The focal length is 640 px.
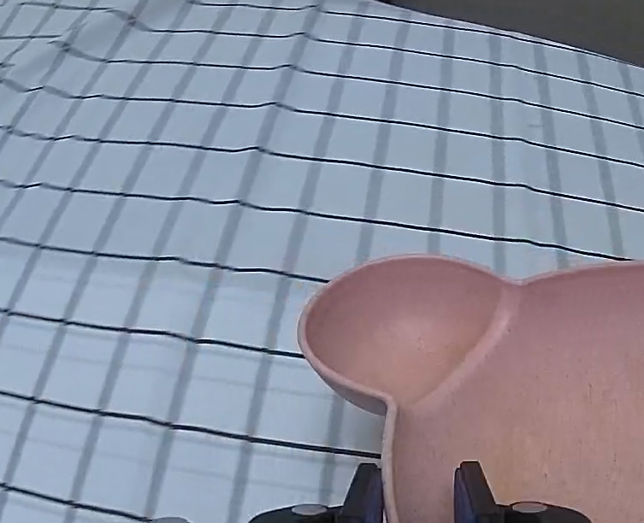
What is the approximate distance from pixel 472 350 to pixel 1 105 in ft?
1.357

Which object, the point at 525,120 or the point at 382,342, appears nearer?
the point at 382,342

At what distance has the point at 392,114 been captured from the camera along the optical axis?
438 millimetres

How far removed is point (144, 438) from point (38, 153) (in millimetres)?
233

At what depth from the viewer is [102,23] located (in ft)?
1.620

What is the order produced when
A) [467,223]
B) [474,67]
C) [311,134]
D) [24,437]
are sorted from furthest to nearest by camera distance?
[474,67]
[311,134]
[467,223]
[24,437]

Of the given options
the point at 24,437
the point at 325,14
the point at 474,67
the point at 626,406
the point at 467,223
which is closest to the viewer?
the point at 626,406

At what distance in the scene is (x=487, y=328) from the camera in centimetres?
19.7

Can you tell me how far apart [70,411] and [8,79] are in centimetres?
29.9

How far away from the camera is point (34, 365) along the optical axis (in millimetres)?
310

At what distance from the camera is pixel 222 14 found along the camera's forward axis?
52.2 centimetres

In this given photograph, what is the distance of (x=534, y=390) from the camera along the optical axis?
0.608 ft

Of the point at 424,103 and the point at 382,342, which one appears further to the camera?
the point at 424,103

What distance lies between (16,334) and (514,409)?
265 millimetres

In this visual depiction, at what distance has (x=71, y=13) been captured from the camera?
0.533m

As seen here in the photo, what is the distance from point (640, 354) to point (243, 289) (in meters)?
0.210

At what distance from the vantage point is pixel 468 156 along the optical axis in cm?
41.2

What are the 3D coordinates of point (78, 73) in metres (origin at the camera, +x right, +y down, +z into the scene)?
(-0.196, -0.151, 0.469)

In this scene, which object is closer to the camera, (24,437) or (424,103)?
(24,437)

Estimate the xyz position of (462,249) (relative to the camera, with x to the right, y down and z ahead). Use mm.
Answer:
(80, -8, 361)

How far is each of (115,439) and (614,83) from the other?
45.6 centimetres

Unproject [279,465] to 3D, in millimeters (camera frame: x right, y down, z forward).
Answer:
(-21, 91, 279)

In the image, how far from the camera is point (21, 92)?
44.9cm
